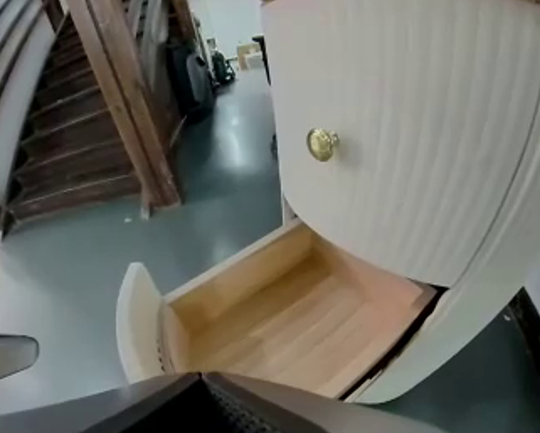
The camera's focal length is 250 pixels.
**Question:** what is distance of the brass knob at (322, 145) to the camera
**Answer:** Roughly 19.7 cm

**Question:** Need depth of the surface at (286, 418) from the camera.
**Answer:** Roughly 6.4 cm

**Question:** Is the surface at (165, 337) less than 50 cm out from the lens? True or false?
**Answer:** True

